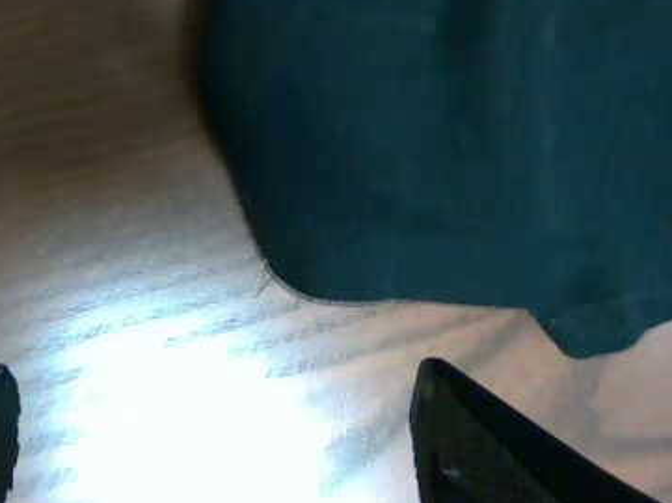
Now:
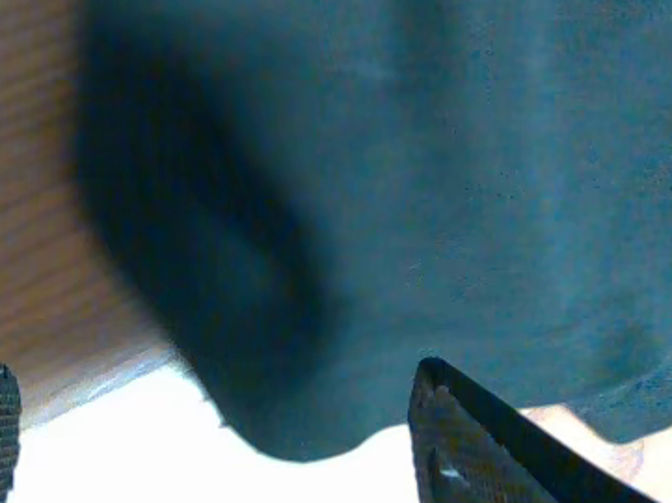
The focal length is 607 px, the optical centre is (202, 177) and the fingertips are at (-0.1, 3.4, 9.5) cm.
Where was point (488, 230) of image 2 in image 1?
[497, 154]
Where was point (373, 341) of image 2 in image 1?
[396, 228]
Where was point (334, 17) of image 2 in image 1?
out of view
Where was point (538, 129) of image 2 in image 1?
[543, 85]
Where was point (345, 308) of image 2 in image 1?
[380, 200]
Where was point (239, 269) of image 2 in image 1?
[302, 161]
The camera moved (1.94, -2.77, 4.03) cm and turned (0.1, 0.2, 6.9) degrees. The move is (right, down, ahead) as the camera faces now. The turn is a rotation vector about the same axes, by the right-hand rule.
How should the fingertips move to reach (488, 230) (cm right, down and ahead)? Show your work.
In image 1: (497, 154)
Lens distortion: small
Without the rotation = (497, 154) rotated by (-0.1, -0.2, -6.9) degrees = (490, 120)
Parallax in y = 120 - 230 = -110 px
Pixels from centre = 120 - 177 = -57 px
Depth = (focal length * move down - pixels from centre * move ahead) / parallax = (607 * (-2.77) - (-57) * 4.03) / (-110) = (-1681.39 - (-229.71)) / (-110) = -1451.68 / (-110) = 13.2 cm
Right of the camera = (x - centre x) * depth / focal length = (488 - 202) * 13.2 / 607 = 6.2 cm
Down from the camera = (y - centre y) * depth / focal length = (230 - 177) * 13.2 / 607 = 1.2 cm
Offset = (right, down, depth) - fingertips = (6.2, 1.2, 13.2) - (-0.1, 3.4, 9.5) = (6.3, -2.2, 3.7) cm
Is that point where the fingertips would close? no
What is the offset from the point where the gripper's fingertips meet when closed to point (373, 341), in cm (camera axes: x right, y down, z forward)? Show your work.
In image 1: (396, 228)
Lens distortion: small
Without the rotation = (396, 228) rotated by (-0.1, -0.2, -6.9) degrees = (398, 205)
Parallax in y = 205 - 341 = -136 px
Pixels from centre = 205 - 177 = 28 px
Depth = (focal length * move down - pixels from centre * move ahead) / parallax = (607 * (-2.77) - 28 * 4.03) / (-136) = (-1681.39 - 112.84) / (-136) = -1794.23 / (-136) = 13.2 cm
Right of the camera = (x - centre x) * depth / focal length = (373 - 202) * 13.2 / 607 = 3.7 cm
Down from the camera = (y - centre y) * depth / focal length = (341 - 177) * 13.2 / 607 = 3.6 cm
Offset = (right, down, depth) - fingertips = (3.7, 3.6, 13.2) - (-0.1, 3.4, 9.5) = (3.8, 0.2, 3.7) cm
Is that point where the fingertips would close? no
